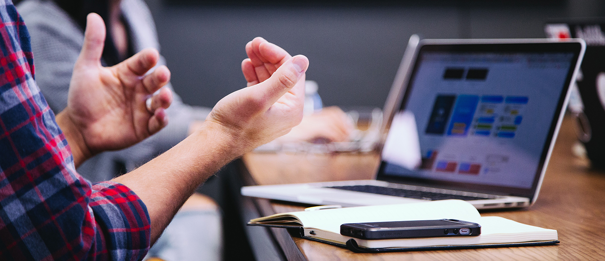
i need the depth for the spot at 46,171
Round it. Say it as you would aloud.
fifty-four centimetres
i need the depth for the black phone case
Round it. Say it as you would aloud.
fifty-four centimetres
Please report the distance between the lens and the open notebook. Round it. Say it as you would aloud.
fifty-nine centimetres
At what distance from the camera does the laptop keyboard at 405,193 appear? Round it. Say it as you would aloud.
seventy-four centimetres
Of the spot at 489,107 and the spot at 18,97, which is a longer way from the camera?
the spot at 489,107
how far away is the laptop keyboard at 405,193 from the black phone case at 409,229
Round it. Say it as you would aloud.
twenty-one centimetres
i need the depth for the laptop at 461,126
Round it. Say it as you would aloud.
eighty centimetres
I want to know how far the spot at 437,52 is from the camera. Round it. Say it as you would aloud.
eighty-seven centimetres
